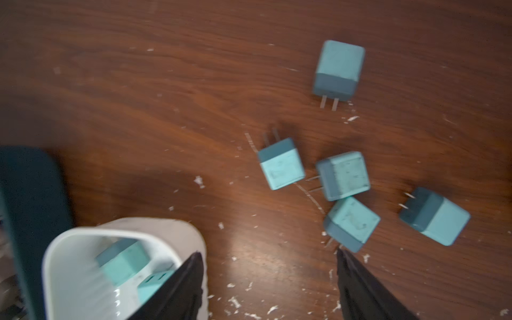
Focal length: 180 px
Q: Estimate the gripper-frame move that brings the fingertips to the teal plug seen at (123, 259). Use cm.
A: left: 17.8 centimeters, down: 11.7 centimeters, forward: 8.7 centimeters
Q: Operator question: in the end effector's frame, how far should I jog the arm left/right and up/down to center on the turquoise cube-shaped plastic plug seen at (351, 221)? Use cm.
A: right: 9.2 centimeters, down: 5.2 centimeters
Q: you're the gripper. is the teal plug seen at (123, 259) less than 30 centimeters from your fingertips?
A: yes
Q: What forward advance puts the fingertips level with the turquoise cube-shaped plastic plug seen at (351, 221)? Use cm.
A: approximately 8.4 centimeters
